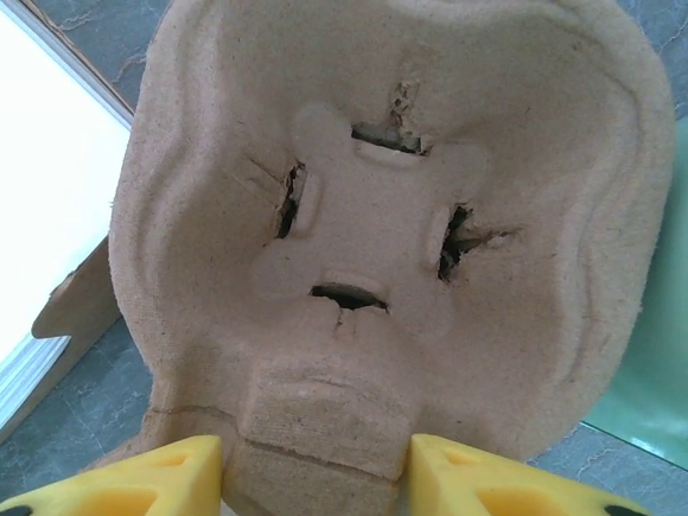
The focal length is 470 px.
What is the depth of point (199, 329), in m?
0.097
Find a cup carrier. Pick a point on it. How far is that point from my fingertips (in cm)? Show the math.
Where the fingertips would meet: pixel (316, 455), depth ≈ 9.3 cm
Cup carrier: pixel (393, 237), depth ≈ 12.7 cm
Ahead = object depth - fingertip depth = 12.7 - 9.3 = 3.4 cm
Right of the fingertips ≈ 2.1 cm
Down from the fingertips ≈ -4.7 cm
Total distance = sqrt(ahead^2 + right^2 + down^2) = sqrt(3.4^2 + 2.1^2 + (-4.7)^2) = 6.2 cm
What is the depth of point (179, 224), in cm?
9.3
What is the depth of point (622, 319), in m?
0.087
